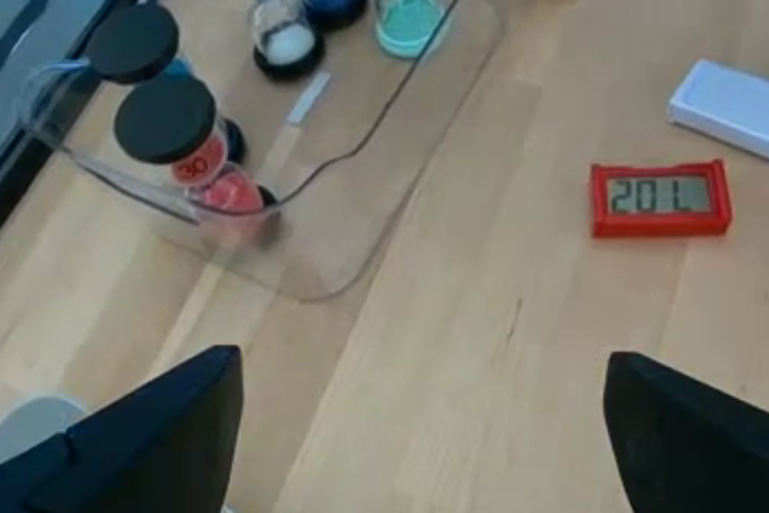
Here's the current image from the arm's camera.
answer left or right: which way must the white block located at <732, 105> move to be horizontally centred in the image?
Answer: left
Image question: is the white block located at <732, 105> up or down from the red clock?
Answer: up
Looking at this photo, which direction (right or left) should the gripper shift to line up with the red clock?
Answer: right
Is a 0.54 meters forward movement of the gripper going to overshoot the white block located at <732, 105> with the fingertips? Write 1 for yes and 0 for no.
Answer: 1
